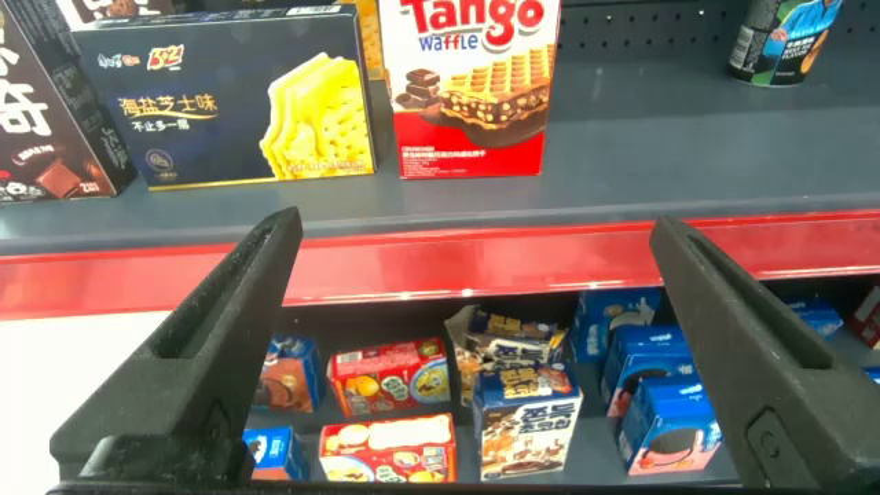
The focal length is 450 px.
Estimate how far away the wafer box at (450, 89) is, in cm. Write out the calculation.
Physical size ≈ 9.1 cm
Edges: (389, 89), (552, 89)
Apparent size = 552 - 389 = 163 px
Distance from the camera = focal length · physical size / apparent size = 450 · 9.1 / 163 = 25.1 cm
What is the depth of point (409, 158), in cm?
27.4
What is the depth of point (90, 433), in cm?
6.5
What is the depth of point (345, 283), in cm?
25.7
